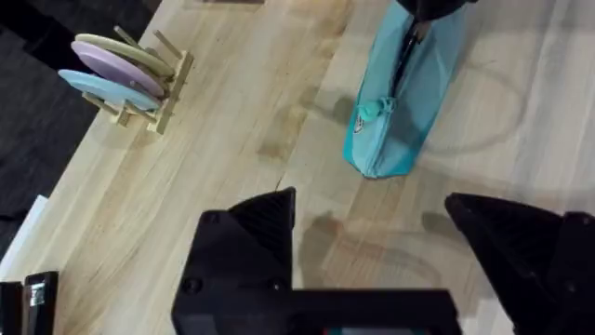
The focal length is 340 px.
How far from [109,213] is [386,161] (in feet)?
1.199

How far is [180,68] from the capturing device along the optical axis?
0.479 m

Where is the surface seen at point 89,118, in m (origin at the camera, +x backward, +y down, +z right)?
(-1.769, -0.274, -1.072)

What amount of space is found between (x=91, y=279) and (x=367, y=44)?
46.2 centimetres

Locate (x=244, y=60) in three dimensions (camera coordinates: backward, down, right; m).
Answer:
(-0.474, -0.154, -0.071)

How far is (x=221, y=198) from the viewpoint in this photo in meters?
0.418

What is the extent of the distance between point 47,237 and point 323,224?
0.386 meters

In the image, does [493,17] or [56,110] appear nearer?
[493,17]

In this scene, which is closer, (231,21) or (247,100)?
(247,100)

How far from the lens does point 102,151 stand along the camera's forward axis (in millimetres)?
490

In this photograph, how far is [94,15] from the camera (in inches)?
76.70

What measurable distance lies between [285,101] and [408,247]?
229mm

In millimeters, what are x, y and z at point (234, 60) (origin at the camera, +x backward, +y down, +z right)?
(-479, -157, -85)

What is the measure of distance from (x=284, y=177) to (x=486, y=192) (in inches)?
8.59

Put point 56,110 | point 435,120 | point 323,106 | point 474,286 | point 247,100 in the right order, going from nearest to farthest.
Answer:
point 474,286
point 435,120
point 323,106
point 247,100
point 56,110

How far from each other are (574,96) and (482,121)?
9.2 cm

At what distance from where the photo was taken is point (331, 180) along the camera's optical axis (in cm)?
39.1

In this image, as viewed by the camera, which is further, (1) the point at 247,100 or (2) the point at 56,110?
(2) the point at 56,110

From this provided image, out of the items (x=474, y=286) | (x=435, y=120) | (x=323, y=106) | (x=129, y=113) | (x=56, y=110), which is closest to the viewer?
(x=474, y=286)

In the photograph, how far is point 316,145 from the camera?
1.338ft

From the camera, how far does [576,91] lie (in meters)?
0.355

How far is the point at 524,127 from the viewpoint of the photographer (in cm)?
35.7

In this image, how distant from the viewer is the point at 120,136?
1.607 ft
